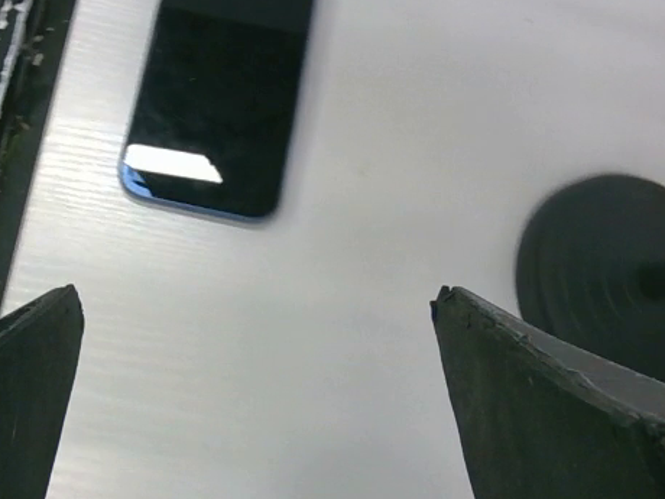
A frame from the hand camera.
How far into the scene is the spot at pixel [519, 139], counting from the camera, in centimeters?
32.4 cm
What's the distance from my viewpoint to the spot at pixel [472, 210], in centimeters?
30.8 cm
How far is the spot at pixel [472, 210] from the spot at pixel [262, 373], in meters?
0.127 m
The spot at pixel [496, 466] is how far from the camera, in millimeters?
117 mm
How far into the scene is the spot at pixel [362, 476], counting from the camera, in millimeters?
270 mm
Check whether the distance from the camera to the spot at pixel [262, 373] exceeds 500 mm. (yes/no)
no
